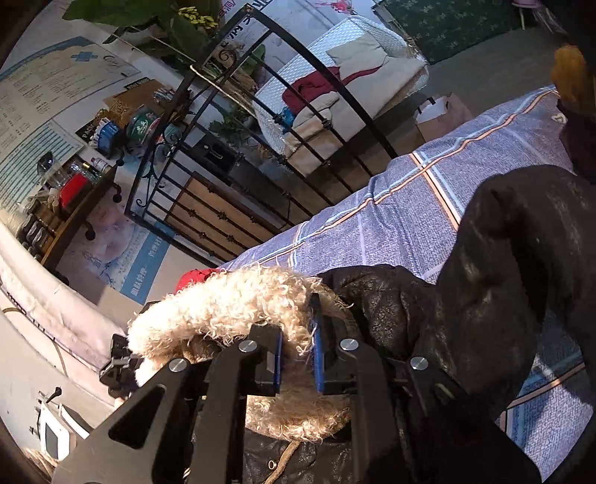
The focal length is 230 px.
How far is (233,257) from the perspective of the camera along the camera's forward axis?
4.385 feet

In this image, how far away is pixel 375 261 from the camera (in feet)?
0.905

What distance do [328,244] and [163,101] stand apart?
206.1 cm

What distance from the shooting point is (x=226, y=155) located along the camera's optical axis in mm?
1458

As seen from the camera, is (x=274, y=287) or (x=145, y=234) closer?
(x=274, y=287)

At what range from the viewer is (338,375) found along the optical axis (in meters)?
0.068

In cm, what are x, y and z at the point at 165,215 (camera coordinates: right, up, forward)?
(-74.1, 14.8, 115.0)

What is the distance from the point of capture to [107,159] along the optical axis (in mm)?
981

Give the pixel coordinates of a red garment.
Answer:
(194,277)

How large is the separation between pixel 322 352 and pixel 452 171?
282 millimetres

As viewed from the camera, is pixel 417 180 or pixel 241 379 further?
pixel 417 180

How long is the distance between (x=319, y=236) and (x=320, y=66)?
555 millimetres

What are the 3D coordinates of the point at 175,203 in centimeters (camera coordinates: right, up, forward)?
(-63.8, 19.7, 108.1)

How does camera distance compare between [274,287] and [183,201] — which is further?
[183,201]

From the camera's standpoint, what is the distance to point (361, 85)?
1.068 m

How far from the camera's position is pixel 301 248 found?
16.70 inches

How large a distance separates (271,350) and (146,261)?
1.344m

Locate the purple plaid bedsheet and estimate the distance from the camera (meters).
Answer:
(391,223), 0.286 meters

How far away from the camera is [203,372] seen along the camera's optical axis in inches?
2.90
